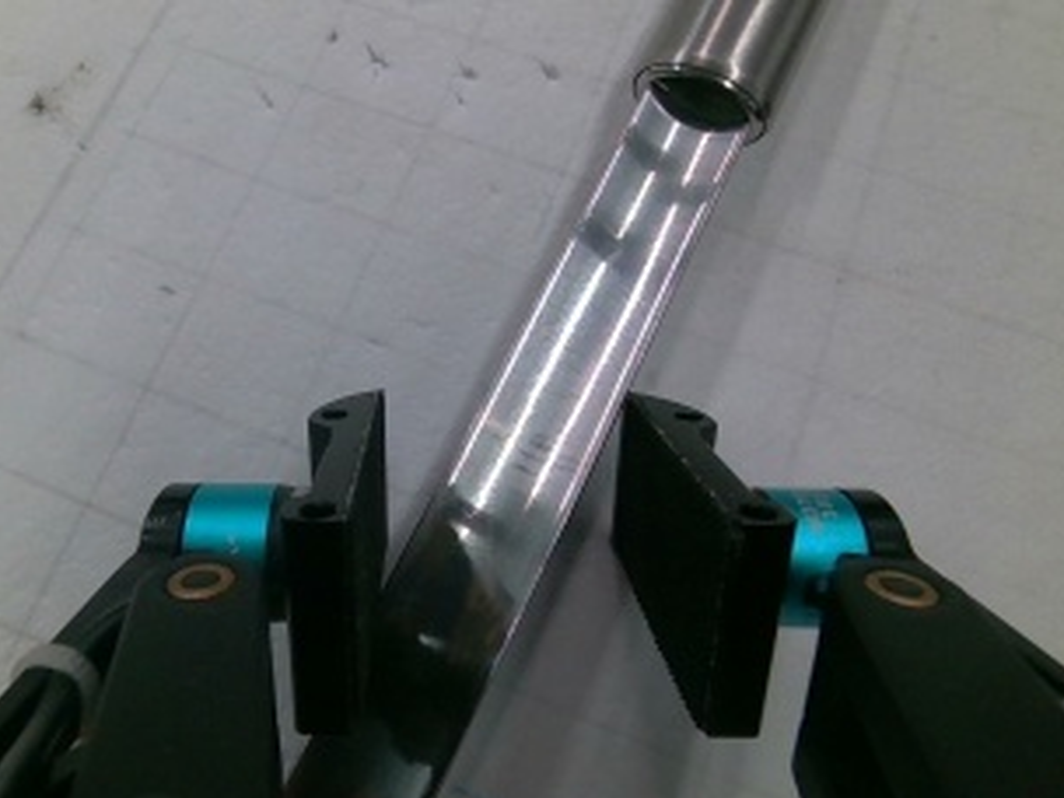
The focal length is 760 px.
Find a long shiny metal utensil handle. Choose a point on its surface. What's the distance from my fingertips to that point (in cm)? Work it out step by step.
Where the fingertips would meet: at (500, 462), depth ≈ 11.2 cm
Long shiny metal utensil handle: at (365, 778), depth ≈ 8.3 cm
Forward = object depth − fingertip depth = 8.3 − 11.2 = -2.9 cm
Right of the fingertips ≈ -1.8 cm
Down from the fingertips ≈ 3.3 cm
Straight-line distance = √(forward² + right² + down²) = √((-2.9)² + (-1.8)² + 3.3²) = 4.7 cm
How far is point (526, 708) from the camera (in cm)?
10.2
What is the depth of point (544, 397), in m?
0.099
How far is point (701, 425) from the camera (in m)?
0.089
